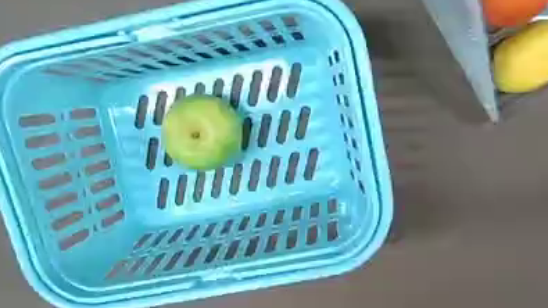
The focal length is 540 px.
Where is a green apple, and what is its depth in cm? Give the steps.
Position in the image: (203, 132)
Opposite edges: (161, 132), (242, 132)
Apparent span = 242 − 161 = 81 px
Real span ≈ 8.2 cm
Distance = focal length × real span / apparent span = 540 × 8.2 / 81 = 54.7 cm
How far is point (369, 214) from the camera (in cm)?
44.8
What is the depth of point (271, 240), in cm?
51.2
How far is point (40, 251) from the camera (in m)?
0.466
